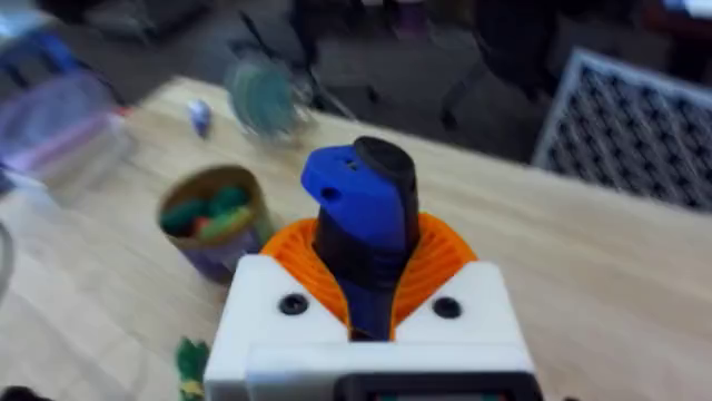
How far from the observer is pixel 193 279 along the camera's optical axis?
56.9 cm

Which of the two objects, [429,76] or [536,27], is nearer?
[536,27]

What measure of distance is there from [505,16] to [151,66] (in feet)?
8.47

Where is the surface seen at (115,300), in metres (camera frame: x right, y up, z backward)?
(-0.338, -0.145, -0.559)

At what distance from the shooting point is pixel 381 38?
9.714 feet

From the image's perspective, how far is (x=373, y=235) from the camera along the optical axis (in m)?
0.16

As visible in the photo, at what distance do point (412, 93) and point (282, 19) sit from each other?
3.090 ft

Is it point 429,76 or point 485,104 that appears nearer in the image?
point 485,104

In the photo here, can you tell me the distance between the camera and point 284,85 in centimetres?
75.2

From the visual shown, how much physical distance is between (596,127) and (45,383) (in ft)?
5.33

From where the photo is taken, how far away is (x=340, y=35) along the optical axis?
120.28 inches

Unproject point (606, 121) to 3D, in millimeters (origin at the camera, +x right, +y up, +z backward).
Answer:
(858, 253, -1419)

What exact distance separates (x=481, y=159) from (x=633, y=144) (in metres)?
1.02

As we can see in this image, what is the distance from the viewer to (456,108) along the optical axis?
223.6 cm

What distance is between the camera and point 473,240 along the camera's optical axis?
556 mm

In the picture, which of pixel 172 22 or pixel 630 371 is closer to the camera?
pixel 630 371

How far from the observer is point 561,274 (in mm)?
502

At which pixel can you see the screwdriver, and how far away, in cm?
[358,212], 15.7 cm
